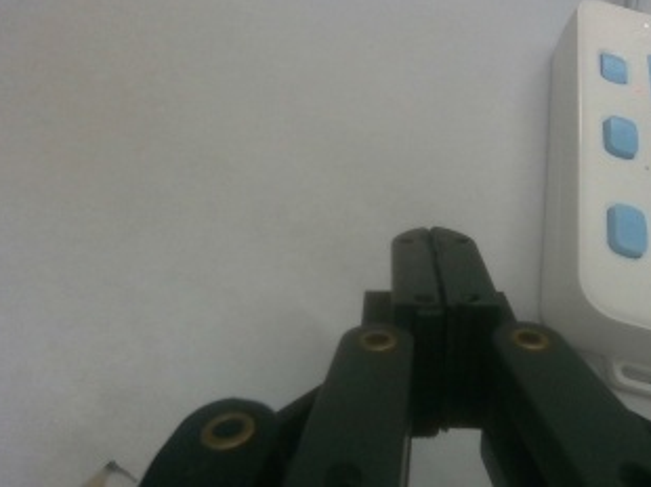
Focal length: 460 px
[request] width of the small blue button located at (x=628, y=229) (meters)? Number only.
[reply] 0.013
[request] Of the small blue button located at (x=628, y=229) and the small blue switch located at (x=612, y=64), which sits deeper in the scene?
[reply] small blue switch
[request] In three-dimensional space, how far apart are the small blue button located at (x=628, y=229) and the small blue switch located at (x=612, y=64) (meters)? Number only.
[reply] 0.086
